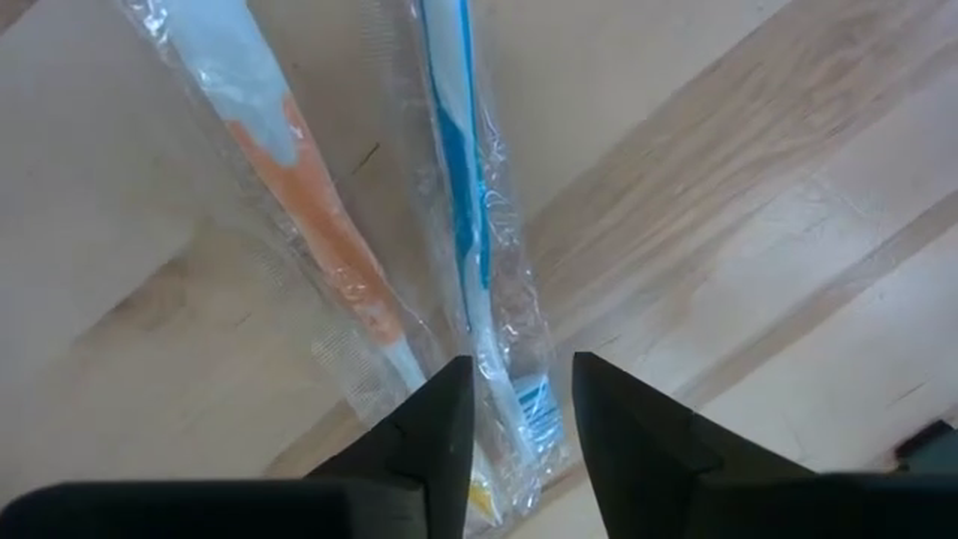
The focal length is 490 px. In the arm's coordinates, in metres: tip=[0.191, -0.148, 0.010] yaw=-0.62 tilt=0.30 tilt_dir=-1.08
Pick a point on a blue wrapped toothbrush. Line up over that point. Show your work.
Blue wrapped toothbrush: pixel (464, 225)
Where the gripper would land: (498, 310)
Offset right in the image ~ -0.011 m
Offset up in the image ~ 0.027 m
Image right, in the arm's axes = (cos(yaw), sin(yaw)) = (cos(-0.62), sin(-0.62)) = (0.814, -0.581)
Image up, in the arm's axes = (-sin(yaw), cos(yaw)) = (0.581, 0.814)
Move = offset right * image right + offset up * image up = -0.011 * (0.814, -0.581) + 0.027 * (0.581, 0.814) = (0.007, 0.028) m
Target = tip + move = (0.191, -0.148) + (0.007, 0.028) = (0.198, -0.120) m
Length of the move = sqrt(0.007**2 + 0.028**2) = 0.029 m
Lined up to begin with (within 0.02 m)? 0.029 >= 0.02, so no
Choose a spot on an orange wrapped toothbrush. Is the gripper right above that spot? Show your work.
Orange wrapped toothbrush: pixel (307, 225)
Where the gripper would land: (498, 310)
Offset right in the image ~ -0.044 m
Offset up in the image ~ 0.029 m
Image right, in the arm's axes = (cos(yaw), sin(yaw)) = (cos(-0.62), sin(-0.62)) = (0.814, -0.581)
Image up, in the arm's axes = (-sin(yaw), cos(yaw)) = (0.581, 0.814)
Move = offset right * image right + offset up * image up = -0.044 * (0.814, -0.581) + 0.029 * (0.581, 0.814) = (-0.019, 0.049) m
Target = tip + move = (0.191, -0.148) + (-0.019, 0.049) = (0.172, -0.099) m
Length of the move = sqrt((-0.019)**2 + 0.049**2) = 0.053 m
Lined up (within 0.02 m)? 0.053 >= 0.02, so no
